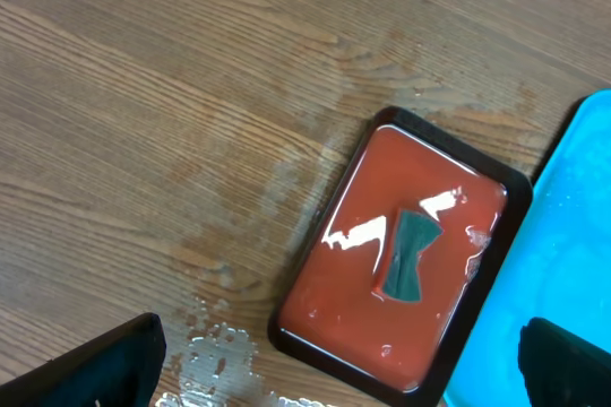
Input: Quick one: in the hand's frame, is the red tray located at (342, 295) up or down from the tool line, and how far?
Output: 7.3 in down.
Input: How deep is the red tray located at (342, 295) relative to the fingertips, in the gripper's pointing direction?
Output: 9.3 in.
